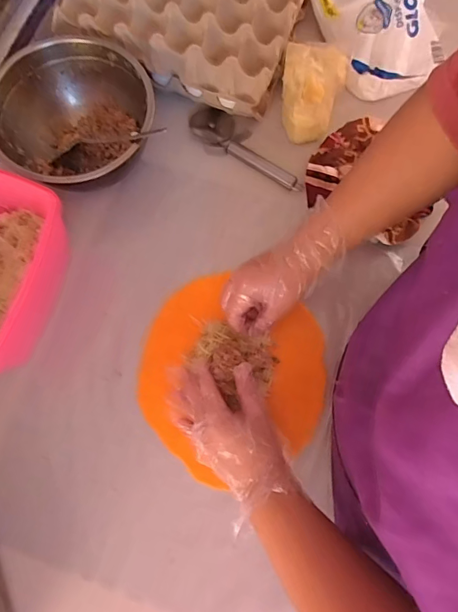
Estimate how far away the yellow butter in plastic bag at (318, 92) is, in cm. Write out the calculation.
Endpoints: (318, 42), (305, 143)
Real size ~ 13.5 cm
Apparent size = sqrt((318 - 305)**2 + (143 - 42)**2) = 102 px
Focal length ~ 410 px
Distance = focal length * real size / apparent size = 410 * 13.5 / 102 = 54.3 cm
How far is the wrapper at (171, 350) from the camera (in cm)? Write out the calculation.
Endpoints: (224, 272), (224, 490)
Real size ~ 25.0 cm
Apparent size = 490 - 272 = 218 px
Distance = focal length * real size / apparent size = 410 * 25.0 / 218 = 47.0 cm
